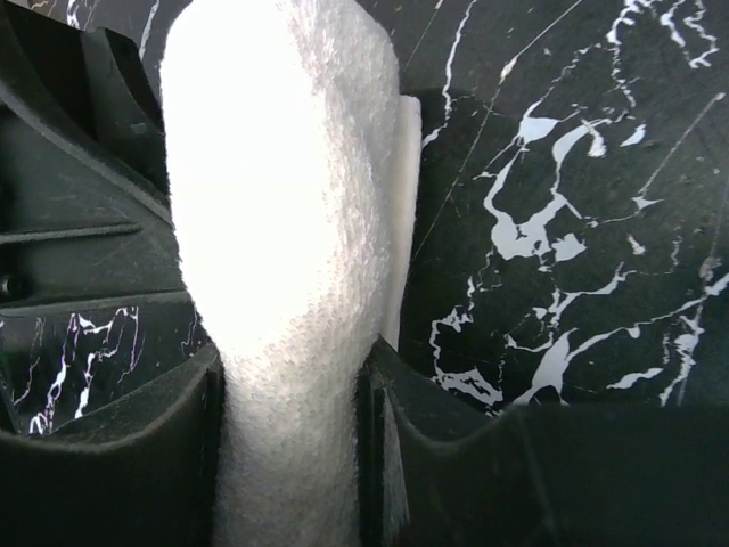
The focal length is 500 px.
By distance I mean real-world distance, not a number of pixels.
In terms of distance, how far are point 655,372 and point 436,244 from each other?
0.216 ft

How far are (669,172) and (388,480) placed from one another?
0.096 m

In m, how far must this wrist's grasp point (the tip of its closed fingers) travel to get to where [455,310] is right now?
0.048

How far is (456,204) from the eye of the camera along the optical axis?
15.2 cm

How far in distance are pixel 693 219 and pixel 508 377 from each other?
0.194 ft

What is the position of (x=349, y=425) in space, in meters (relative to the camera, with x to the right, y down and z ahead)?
(-0.004, 0.035, 0.114)

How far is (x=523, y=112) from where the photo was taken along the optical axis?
0.141 metres

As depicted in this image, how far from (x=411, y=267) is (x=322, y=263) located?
0.059 meters

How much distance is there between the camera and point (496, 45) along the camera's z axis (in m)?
0.145

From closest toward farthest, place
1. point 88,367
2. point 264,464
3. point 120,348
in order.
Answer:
1. point 264,464
2. point 120,348
3. point 88,367

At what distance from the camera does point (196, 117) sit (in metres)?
0.108

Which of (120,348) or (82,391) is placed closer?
(120,348)

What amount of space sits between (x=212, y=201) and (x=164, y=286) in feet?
0.157

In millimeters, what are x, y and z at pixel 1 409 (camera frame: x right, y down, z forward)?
(-293, 110, 372)

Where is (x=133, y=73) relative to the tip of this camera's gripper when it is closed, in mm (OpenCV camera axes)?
(-75, -102, 50)

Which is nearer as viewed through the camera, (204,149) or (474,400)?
(204,149)

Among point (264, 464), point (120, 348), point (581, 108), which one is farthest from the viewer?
point (120, 348)

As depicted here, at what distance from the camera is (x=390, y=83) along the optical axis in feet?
0.417

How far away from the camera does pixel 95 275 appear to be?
14.5cm

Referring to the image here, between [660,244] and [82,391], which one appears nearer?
[660,244]

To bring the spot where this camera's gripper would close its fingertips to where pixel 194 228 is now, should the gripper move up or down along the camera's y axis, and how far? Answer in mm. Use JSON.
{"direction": "up", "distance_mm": 29}

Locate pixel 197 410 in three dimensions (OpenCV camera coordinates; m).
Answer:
(-0.031, 0.026, 0.090)

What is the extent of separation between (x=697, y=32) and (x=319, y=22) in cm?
8.6

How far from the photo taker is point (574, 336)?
5.22 inches

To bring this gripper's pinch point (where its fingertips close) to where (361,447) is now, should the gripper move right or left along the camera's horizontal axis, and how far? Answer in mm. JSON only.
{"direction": "right", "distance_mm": 20}

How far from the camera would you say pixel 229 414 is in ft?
0.359

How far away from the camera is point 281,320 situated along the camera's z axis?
106 millimetres
